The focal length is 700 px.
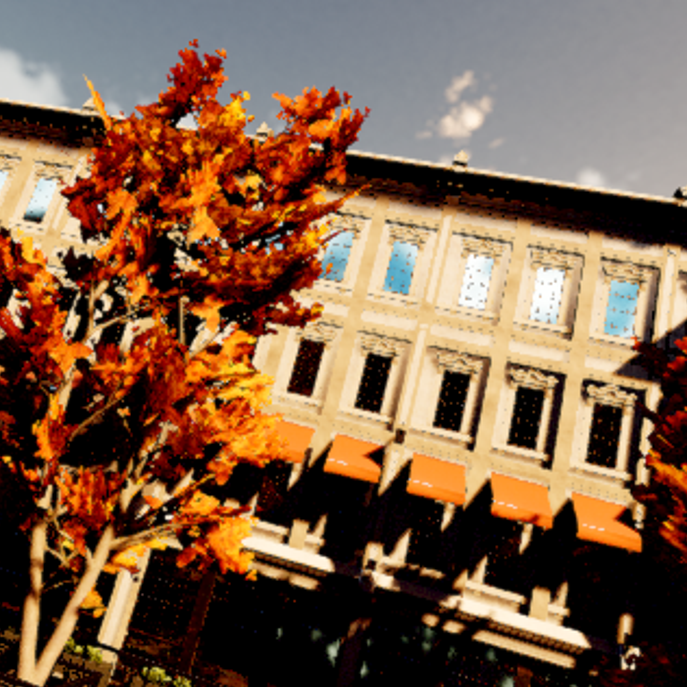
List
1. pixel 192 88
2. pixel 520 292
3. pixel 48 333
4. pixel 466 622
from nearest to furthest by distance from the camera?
pixel 48 333 → pixel 192 88 → pixel 466 622 → pixel 520 292

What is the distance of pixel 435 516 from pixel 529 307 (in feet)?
17.5

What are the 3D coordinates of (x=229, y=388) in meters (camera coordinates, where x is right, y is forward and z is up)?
(-1.99, 11.76, -0.76)

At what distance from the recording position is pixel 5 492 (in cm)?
929

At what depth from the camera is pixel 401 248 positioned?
17612 millimetres

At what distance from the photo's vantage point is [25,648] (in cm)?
925

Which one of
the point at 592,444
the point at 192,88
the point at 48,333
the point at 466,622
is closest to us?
the point at 48,333

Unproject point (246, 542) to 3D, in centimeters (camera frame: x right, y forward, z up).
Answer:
(-214, 1491, -430)

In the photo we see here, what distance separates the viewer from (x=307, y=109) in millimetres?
11215

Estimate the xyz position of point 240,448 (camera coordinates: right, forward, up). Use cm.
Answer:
(-157, 1027, -157)

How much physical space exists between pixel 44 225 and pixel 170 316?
8.24 meters

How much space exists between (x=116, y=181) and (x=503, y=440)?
34.3ft

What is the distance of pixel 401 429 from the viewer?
50.3ft

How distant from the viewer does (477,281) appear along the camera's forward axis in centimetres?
1728

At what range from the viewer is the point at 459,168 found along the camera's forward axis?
17363 mm

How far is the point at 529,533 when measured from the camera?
50.3 ft

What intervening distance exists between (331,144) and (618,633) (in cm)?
1091

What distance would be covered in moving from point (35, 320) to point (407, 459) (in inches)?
372

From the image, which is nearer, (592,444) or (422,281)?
(592,444)

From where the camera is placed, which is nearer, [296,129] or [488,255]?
[296,129]

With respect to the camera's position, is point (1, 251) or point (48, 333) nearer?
point (48, 333)

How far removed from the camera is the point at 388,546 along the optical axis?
15.3m

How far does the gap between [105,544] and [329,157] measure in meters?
7.09
